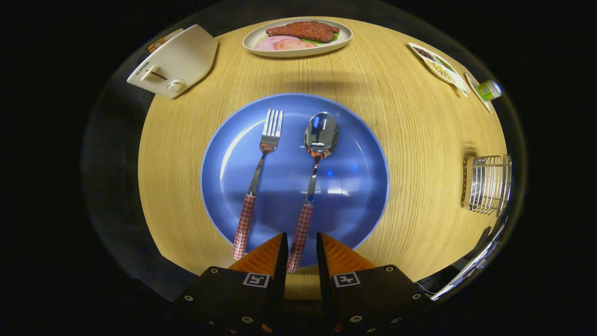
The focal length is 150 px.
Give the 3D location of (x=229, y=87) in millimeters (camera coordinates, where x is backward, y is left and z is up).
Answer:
(-182, 114, 155)

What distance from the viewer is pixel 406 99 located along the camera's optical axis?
156 mm

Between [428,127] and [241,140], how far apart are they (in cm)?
25.8

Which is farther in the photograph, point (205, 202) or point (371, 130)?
point (205, 202)

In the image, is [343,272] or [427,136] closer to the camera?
[343,272]

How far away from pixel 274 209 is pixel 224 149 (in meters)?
0.102

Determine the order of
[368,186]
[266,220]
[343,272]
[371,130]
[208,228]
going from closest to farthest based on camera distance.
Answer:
[343,272] → [371,130] → [368,186] → [266,220] → [208,228]

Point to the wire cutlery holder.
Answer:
[488, 184]

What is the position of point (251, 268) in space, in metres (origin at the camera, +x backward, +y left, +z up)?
(-0.081, 0.035, -0.073)

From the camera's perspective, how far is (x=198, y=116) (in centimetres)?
18.8

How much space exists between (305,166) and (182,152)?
0.673ft

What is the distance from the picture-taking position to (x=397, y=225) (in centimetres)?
16.4

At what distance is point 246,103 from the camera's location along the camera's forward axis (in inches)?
7.09

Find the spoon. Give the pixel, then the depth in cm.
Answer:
[313, 177], 16.5 cm

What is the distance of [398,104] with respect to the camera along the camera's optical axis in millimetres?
159

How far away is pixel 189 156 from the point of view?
0.629ft

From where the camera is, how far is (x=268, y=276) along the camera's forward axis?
0.066 m

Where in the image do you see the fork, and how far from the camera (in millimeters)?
(247,212), 150 millimeters

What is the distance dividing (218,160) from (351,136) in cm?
15.6

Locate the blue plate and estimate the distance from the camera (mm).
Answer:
[359,186], 157 mm

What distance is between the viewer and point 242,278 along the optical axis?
6.1 cm
